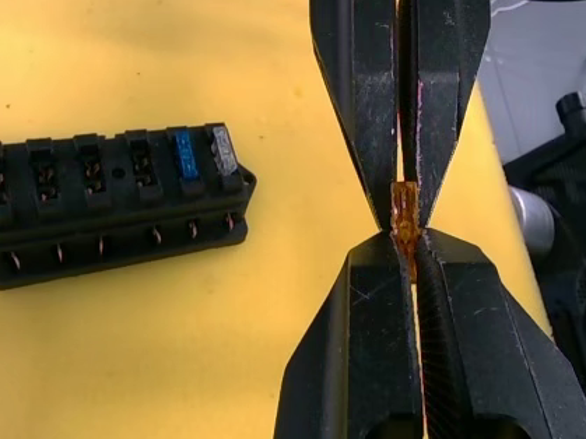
Determine whether the blue fuse at pixel (x=189, y=155) is positioned at a distance of less than 320 mm from the camera.
[A] No
[B] Yes
-> [B]
I'd like the distance from the camera to the spot at pixel (x=371, y=155).
[A] 39 mm
[B] 93 mm
[C] 60 mm
[D] 25 mm
-> [B]
Depth reading at the black rectangular plastic fuse box at pixel (x=101, y=209)?
[A] 343 mm
[B] 193 mm
-> [B]
Looking at this photo, what's the depth of the spot at pixel (x=483, y=301)?
[A] 39 mm
[B] 69 mm
-> [B]
What's the distance to the spot at pixel (x=312, y=428) from the camera position?
[A] 346 mm
[B] 61 mm
[C] 194 mm
[D] 109 mm
-> [B]
